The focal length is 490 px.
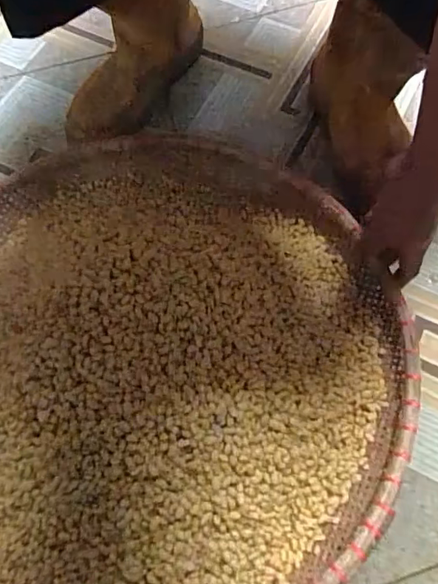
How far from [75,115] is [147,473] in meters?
0.504

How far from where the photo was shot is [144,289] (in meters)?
0.421

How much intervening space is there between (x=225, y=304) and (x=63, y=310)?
143 mm

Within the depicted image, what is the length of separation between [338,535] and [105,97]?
0.611 meters

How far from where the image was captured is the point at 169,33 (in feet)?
2.191

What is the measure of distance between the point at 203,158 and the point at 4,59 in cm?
40.4

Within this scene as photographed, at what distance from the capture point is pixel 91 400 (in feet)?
1.379

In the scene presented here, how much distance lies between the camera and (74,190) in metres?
0.619

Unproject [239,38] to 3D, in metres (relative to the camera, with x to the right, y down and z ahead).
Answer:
(0.032, -0.420, 0.792)

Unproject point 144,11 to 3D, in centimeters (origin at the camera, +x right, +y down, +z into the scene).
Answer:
(-10.1, -38.3, 64.8)

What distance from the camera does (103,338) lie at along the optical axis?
1.419 ft

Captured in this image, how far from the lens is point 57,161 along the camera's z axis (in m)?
0.655

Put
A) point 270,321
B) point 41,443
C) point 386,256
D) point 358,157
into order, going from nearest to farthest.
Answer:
point 41,443 < point 270,321 < point 386,256 < point 358,157

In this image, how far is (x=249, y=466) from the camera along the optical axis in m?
0.437

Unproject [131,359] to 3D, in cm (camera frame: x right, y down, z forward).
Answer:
(-7.7, 5.8, 42.7)

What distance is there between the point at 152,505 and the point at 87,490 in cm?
5.7

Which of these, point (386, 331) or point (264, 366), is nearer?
point (264, 366)

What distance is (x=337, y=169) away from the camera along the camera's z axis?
0.671 m

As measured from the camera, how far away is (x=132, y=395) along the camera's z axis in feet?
1.381

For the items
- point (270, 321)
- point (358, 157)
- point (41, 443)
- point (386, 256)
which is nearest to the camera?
point (41, 443)

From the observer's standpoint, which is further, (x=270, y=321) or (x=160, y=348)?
(x=270, y=321)

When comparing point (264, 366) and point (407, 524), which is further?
point (407, 524)

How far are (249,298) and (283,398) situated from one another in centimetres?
9.8
